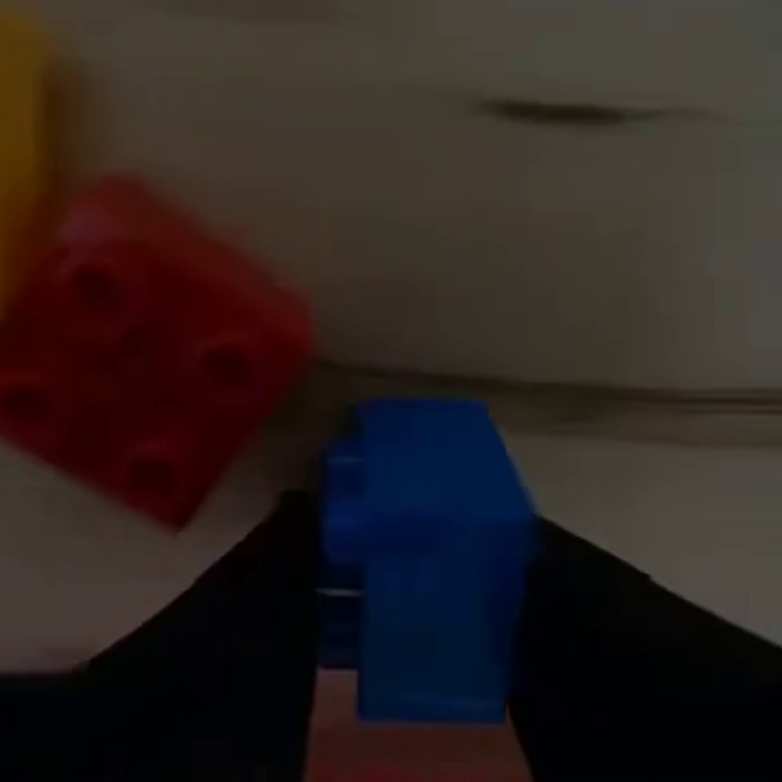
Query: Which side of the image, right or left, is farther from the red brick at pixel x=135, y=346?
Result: right
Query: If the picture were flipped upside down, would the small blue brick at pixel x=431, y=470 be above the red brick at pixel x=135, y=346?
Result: yes
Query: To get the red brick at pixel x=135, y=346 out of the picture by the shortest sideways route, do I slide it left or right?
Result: left
